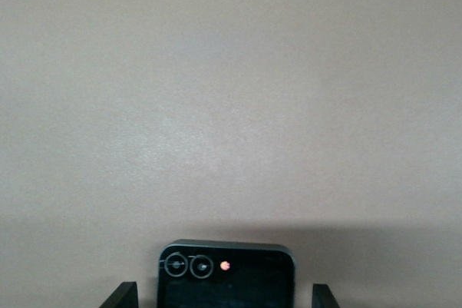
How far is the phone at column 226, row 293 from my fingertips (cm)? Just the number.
1.5
